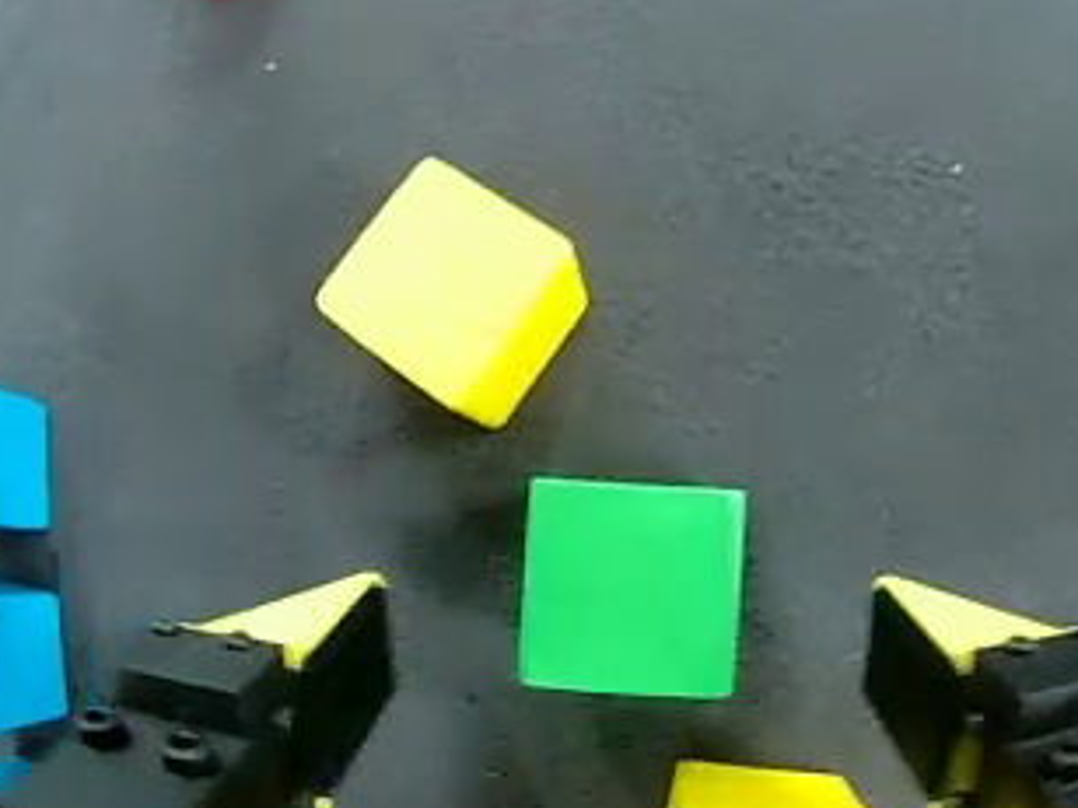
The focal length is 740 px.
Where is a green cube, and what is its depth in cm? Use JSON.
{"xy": [635, 564], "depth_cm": 9.6}
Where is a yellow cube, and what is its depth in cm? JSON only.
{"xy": [463, 292], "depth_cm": 10.7}
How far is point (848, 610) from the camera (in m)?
0.121
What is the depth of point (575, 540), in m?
0.098
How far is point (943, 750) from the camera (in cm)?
7.6
